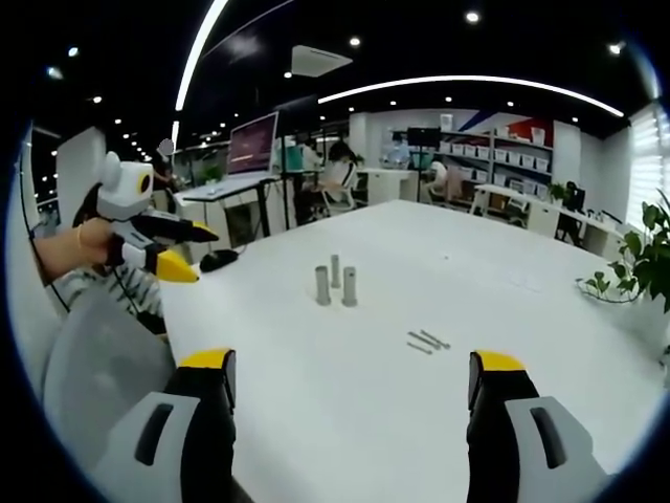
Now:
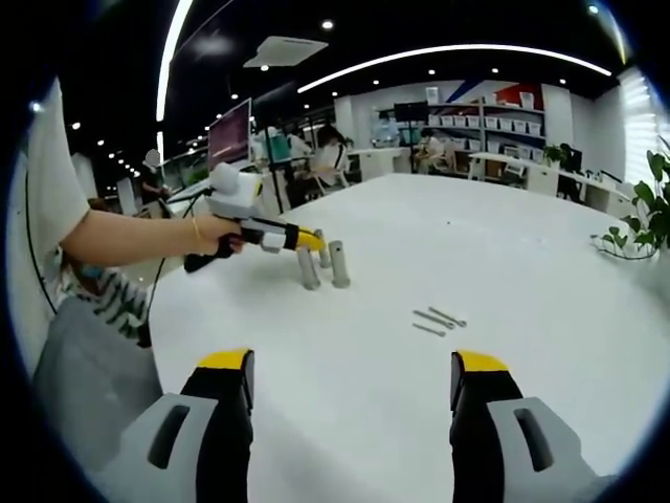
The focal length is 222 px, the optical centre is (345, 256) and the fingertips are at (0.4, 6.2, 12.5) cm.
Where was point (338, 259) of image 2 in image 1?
[350, 282]
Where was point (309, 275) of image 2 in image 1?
[323, 293]
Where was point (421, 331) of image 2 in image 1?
[414, 349]
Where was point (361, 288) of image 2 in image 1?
[366, 308]
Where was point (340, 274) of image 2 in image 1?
[350, 294]
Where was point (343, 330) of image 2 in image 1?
[349, 342]
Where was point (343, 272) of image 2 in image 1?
[353, 294]
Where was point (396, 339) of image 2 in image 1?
[392, 353]
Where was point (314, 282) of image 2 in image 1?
[326, 299]
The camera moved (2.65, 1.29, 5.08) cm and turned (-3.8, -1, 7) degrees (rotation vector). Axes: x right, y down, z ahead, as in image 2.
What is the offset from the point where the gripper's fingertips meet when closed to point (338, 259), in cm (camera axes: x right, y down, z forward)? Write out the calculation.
Same point in image 1: (350, 282)
Lens distortion: small
Without the rotation = (350, 282) rotated by (3.8, 1, -7) degrees = (356, 266)
Parallax in x = 356 - 338 = 18 px
Pixels from centre = 356 - 345 = 11 px
Depth = (focal length * move right - pixels from centre * move ahead) / parallax = (222 * 2.65 - 11 * 5.08) / 18 = (588.3 - 55.88) / 18 = 532.42 / 18 = 29.6 cm
Right of the camera = (x - centre x) * depth / focal length = (338 - 345) * 29.6 / 222 = -0.9 cm
Down from the camera = (y - centre y) * depth / focal length = (259 - 256) * 29.6 / 222 = 0.4 cm
From the fingertips = (right, down, depth) - fingertips = (-0.9, 0.4, 29.6) - (0.4, 6.2, 12.5) = (-1.3, -5.8, 17.1) cm
Between the fingers? no
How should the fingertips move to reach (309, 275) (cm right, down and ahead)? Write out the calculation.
Same point in image 1: (323, 293)
Lens distortion: small
Without the rotation = (323, 293) rotated by (3.8, 1, -7) degrees = (331, 280)
Parallax in x = 331 - 309 = 22 px
Pixels from centre = 331 - 345 = -14 px
Depth = (focal length * move right - pixels from centre * move ahead) / parallax = (222 * 2.65 - (-14) * 5.08) / 22 = (588.3 - (-71.12)) / 22 = 659.42 / 22 = 30.0 cm
Right of the camera = (x - centre x) * depth / focal length = (309 - 345) * 30.0 / 222 = -4.9 cm
Down from the camera = (y - centre y) * depth / focal length = (275 - 256) * 30.0 / 222 = 2.6 cm
From the fingertips = (right, down, depth) - fingertips = (-4.9, 2.6, 30.0) - (0.4, 6.2, 12.5) = (-5.3, -3.6, 17.5) cm
Between the fingers? no
